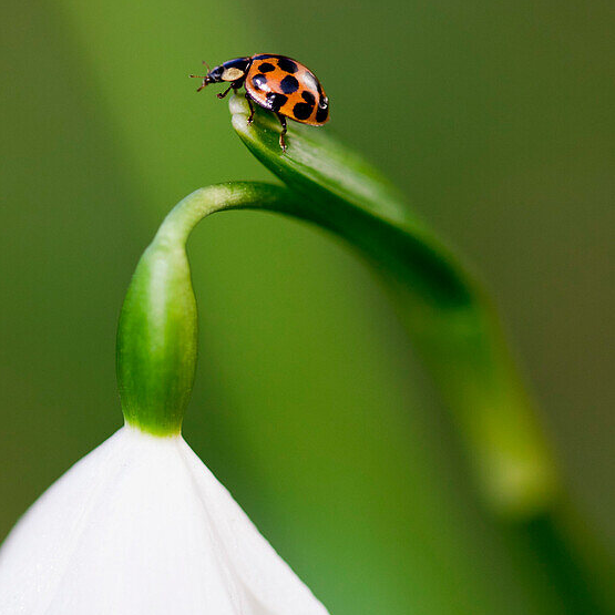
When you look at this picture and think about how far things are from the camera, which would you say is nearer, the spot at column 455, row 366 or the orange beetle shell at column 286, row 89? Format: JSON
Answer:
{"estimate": "orange beetle shell at column 286, row 89"}
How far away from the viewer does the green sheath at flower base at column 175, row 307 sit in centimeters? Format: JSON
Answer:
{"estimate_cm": 12.5}
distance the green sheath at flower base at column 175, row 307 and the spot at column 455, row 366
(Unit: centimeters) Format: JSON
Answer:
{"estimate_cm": 5.0}
